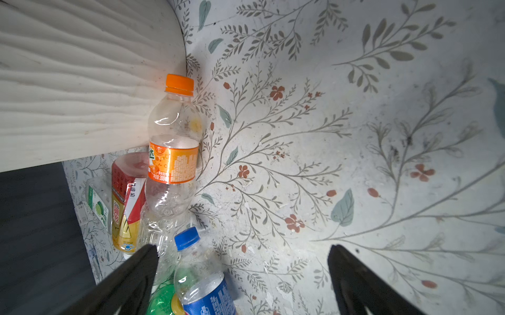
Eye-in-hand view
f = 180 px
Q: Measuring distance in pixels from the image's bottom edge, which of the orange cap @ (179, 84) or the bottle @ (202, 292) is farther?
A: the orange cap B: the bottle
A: A
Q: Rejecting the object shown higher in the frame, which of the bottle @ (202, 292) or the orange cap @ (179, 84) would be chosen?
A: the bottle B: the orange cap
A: A
